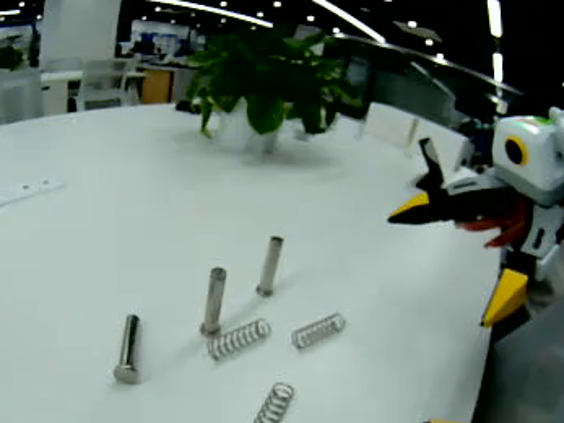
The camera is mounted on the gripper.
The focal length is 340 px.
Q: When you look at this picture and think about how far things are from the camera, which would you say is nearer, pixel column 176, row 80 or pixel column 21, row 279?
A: pixel column 21, row 279
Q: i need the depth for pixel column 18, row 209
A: 362 mm
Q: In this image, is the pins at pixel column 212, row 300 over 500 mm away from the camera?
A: no
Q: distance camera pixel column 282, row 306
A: 309 mm
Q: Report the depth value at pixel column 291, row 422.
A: 199 mm
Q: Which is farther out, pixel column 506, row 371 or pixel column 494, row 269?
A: pixel column 494, row 269
